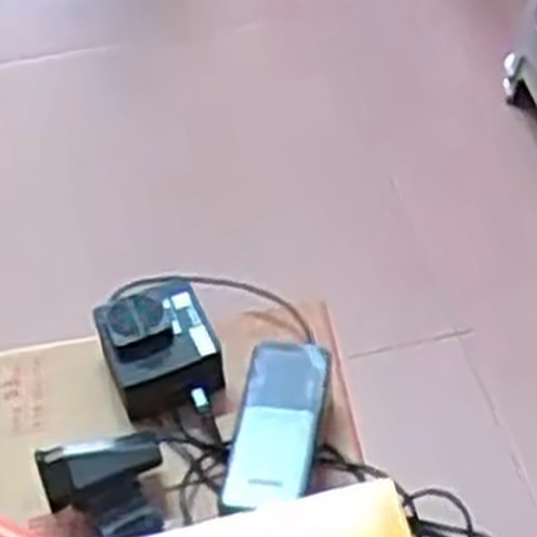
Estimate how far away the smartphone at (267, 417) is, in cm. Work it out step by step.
Opposite edges: (296, 342), (258, 508)
Actual size parallel to the image plane ≈ 11.0 cm
Apparent size = √((296 − 258)² + (508 − 342)²) = 170 px
Focal length ≈ 1080 px
Distance = focal length × actual size ÷ apparent size = 1080 × 11.0 ÷ 170 = 69.9 cm
